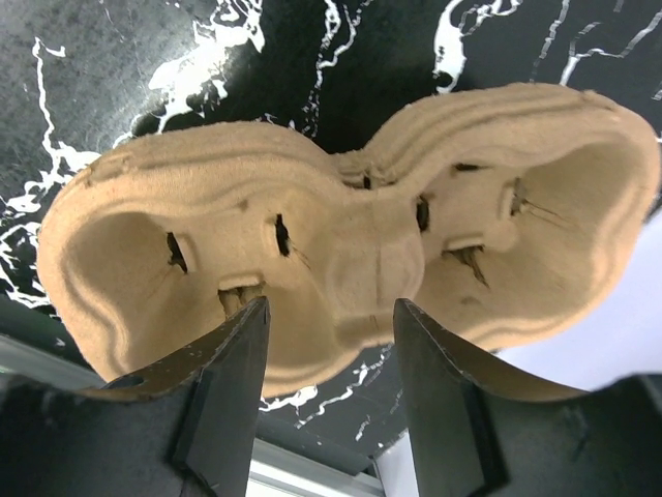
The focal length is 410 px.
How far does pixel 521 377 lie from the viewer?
0.076 metres

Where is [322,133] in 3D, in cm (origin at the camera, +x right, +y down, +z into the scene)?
(-0.6, -5.7, 19.4)

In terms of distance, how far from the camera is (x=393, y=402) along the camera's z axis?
29.4cm

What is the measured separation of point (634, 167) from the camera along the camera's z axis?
13.9 cm

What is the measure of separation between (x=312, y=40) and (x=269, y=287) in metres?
0.108

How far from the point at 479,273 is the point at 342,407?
0.509ft

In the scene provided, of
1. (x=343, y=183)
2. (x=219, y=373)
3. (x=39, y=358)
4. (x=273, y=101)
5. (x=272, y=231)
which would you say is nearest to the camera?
(x=219, y=373)

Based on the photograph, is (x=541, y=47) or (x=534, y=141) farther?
(x=541, y=47)

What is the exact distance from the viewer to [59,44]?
158 millimetres

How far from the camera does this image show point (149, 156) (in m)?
0.117

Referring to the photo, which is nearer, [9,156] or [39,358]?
[9,156]

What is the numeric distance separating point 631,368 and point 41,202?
371 mm

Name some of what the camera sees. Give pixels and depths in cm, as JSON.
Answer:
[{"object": "cardboard cup carrier", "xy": [341, 238], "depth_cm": 13.5}]

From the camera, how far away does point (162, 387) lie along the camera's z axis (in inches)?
2.74

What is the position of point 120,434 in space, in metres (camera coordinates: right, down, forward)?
(-0.027, 0.023, 0.050)

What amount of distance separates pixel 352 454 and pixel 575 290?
23.2 cm

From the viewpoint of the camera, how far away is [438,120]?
132 mm

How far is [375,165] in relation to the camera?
139 mm
